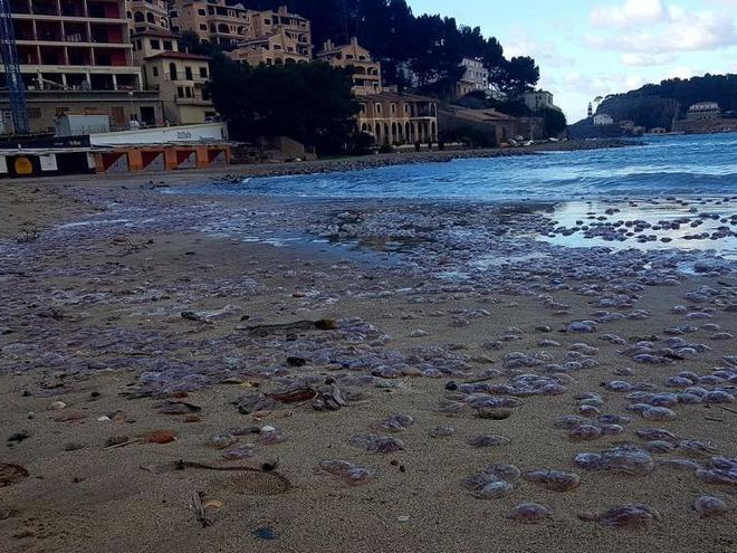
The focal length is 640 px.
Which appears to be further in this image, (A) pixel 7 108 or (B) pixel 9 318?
(A) pixel 7 108

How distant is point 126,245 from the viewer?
14.2 meters

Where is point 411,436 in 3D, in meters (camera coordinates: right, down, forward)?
(0.26, 0.95, 3.76)

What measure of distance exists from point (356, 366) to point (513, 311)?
242 centimetres

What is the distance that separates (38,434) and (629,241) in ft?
33.7

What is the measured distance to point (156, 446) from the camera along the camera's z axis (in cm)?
378

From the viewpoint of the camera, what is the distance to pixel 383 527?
2771 mm

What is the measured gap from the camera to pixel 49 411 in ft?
14.8

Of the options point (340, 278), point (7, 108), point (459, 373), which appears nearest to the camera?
point (459, 373)

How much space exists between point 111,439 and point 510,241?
9723 mm

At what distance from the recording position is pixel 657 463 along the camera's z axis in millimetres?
3200

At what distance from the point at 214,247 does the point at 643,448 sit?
1127 centimetres

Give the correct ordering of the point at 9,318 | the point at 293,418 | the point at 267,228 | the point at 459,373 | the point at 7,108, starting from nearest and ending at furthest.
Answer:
1. the point at 293,418
2. the point at 459,373
3. the point at 9,318
4. the point at 267,228
5. the point at 7,108

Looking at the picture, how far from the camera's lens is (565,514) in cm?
278

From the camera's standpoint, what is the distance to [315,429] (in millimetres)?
3943

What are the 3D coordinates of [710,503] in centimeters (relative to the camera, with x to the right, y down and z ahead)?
(154, 102, 276)

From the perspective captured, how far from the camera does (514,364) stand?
4.99 m

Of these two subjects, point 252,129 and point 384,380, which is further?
point 252,129

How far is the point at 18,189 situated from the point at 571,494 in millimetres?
37320

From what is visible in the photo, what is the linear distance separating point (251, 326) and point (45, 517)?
151 inches

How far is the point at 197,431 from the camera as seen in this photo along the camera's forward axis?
401cm

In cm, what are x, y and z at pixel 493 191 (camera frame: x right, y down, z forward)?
(554, -378, 2797)

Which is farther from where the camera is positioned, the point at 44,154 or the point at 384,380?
the point at 44,154
